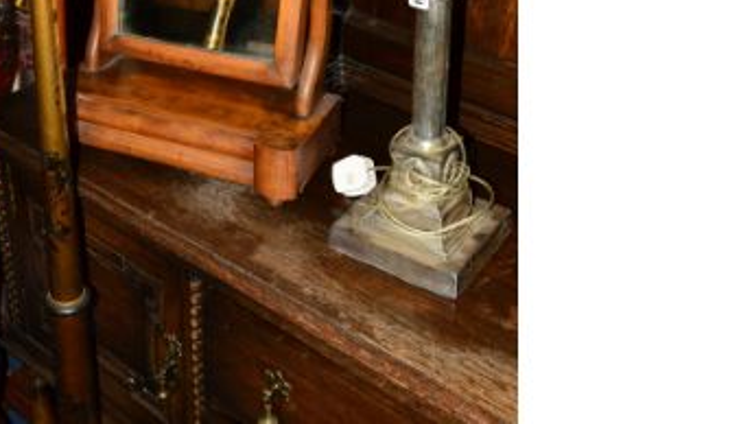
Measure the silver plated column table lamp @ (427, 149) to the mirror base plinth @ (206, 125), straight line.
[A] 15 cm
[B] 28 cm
B
